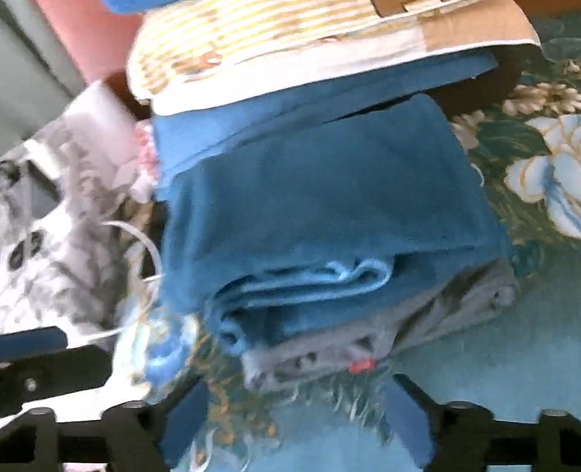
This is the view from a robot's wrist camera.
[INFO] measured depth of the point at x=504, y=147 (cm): 46
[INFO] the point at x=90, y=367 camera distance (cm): 15
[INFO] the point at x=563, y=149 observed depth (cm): 43
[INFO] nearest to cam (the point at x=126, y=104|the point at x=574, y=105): point at x=574, y=105
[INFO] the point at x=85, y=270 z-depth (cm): 47
